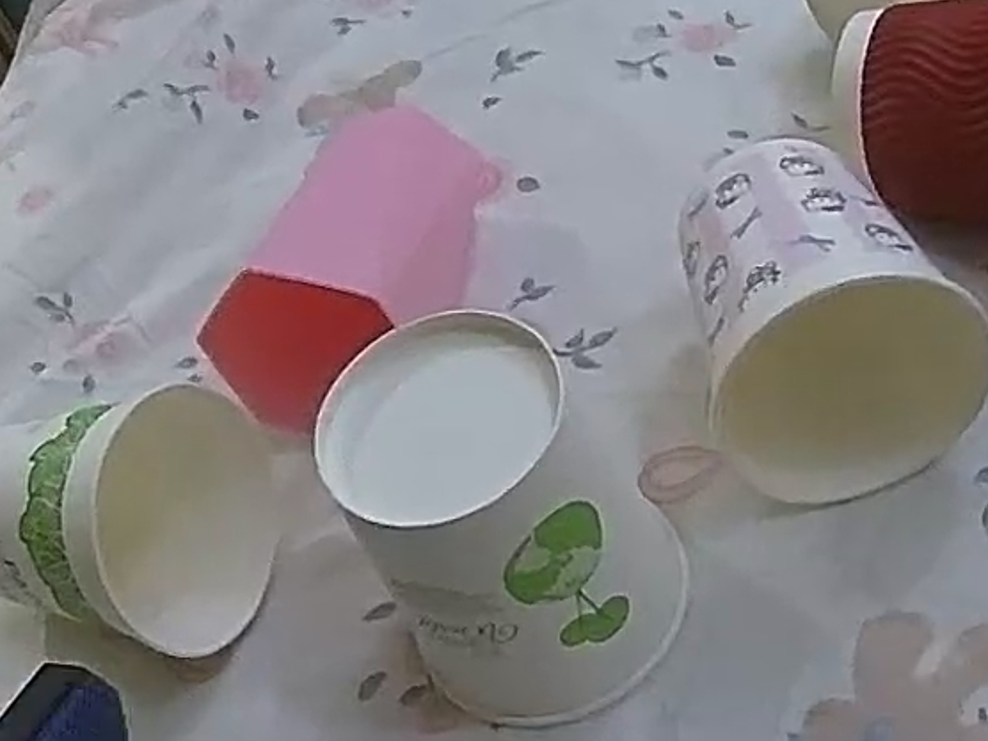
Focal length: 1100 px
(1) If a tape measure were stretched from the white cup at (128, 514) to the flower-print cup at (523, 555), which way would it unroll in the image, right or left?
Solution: right
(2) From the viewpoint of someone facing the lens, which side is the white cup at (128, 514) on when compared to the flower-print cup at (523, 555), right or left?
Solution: right
